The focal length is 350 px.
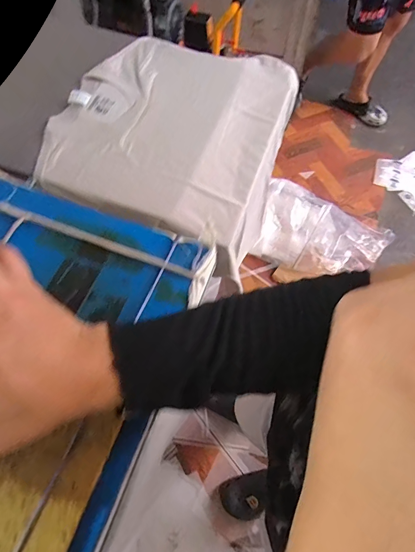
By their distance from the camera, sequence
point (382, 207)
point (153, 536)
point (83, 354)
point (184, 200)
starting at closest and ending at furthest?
point (83, 354) < point (184, 200) < point (153, 536) < point (382, 207)

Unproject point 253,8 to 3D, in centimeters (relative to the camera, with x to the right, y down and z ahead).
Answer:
(17.4, -102.2, 134.8)

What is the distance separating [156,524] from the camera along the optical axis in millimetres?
1136

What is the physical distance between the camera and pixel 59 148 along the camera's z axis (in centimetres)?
59.7

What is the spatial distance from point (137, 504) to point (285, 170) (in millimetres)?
1550

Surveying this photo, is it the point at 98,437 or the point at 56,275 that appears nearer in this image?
the point at 98,437

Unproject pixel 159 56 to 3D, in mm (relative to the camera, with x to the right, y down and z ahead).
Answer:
(-97, -443, 710)

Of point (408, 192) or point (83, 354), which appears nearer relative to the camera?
point (83, 354)

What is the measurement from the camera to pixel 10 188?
1.363ft

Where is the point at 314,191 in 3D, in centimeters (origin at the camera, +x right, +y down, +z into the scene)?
(53.4, -42.3, 177.0)

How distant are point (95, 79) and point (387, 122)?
1867 millimetres

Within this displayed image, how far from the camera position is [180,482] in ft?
3.932

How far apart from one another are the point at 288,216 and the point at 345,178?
1.601ft

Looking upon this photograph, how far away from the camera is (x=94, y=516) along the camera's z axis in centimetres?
28.8

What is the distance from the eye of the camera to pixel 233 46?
1162mm

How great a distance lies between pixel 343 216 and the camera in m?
1.580

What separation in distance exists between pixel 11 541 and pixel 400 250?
5.982 feet

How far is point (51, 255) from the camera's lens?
1.247 ft

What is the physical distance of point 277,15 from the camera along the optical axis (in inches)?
53.17

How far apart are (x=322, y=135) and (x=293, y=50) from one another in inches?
22.23

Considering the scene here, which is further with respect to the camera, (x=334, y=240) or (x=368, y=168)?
(x=368, y=168)

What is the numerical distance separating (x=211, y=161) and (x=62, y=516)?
20.41 inches

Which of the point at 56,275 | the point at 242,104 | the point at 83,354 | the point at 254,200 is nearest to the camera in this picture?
the point at 83,354
